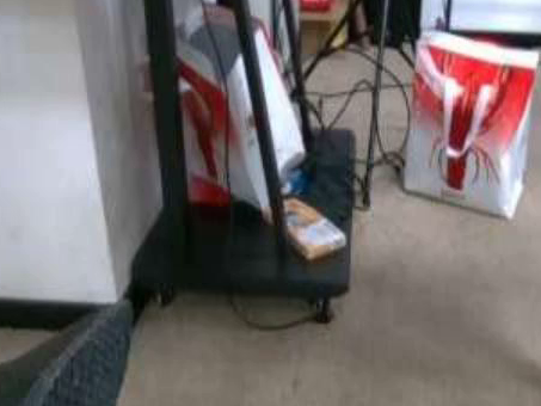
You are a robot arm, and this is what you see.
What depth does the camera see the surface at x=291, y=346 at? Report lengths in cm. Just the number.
105.4
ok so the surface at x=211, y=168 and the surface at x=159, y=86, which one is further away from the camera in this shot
surface at x=211, y=168
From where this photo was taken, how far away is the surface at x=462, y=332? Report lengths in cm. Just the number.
107.1
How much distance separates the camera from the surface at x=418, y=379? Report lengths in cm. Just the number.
97.2
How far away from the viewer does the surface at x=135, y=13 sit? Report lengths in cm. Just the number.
114.0
